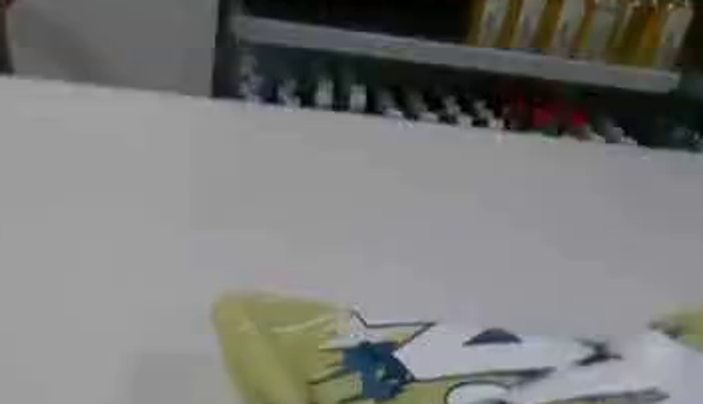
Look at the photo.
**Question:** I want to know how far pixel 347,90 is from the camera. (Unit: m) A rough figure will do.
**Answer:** 1.4

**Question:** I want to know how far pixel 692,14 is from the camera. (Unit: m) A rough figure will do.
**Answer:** 1.4

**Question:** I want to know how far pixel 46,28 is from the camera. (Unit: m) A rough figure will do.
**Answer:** 1.7

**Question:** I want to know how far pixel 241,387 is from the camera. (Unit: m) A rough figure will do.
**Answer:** 0.3

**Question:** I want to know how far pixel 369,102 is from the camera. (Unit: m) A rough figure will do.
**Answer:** 1.5

